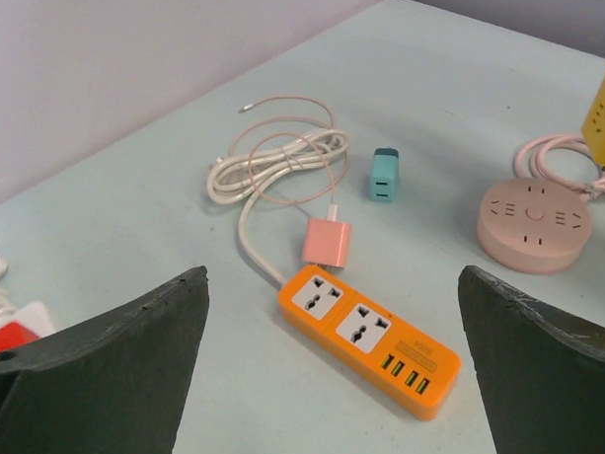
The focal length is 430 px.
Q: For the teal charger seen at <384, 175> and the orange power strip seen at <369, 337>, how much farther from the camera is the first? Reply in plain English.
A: It's 4.2 inches deeper.
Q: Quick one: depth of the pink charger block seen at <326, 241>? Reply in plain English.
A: Roughly 15.8 inches from the viewpoint.
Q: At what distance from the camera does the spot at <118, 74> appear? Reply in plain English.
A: About 22.9 inches.
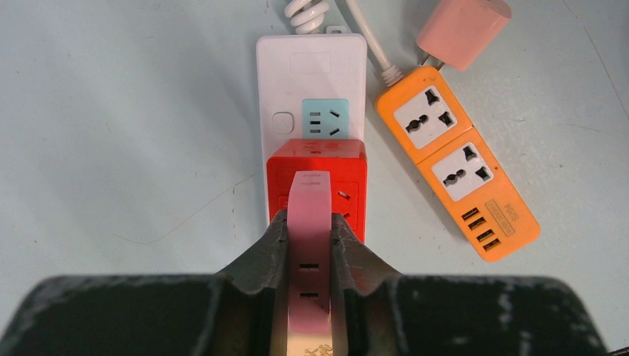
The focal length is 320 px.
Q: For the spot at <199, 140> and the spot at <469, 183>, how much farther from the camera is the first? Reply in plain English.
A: It's 1.8 inches deeper.
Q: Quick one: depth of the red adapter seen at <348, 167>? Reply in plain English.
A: Roughly 7.2 inches from the viewpoint.
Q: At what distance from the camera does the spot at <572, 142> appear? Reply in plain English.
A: About 9.8 inches.
